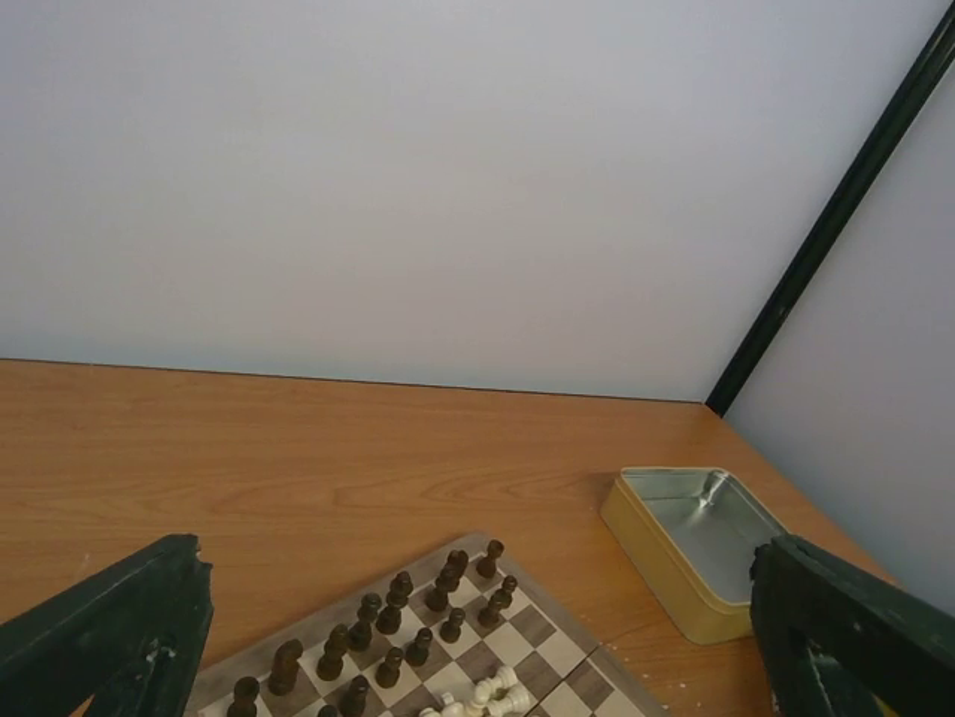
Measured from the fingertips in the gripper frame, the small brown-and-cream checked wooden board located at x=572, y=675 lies 2.8 in to the right, 12.9 in down and 8.9 in forward.
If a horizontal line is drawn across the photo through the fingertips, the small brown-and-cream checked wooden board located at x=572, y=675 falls below it.
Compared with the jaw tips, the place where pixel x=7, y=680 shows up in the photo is lower.
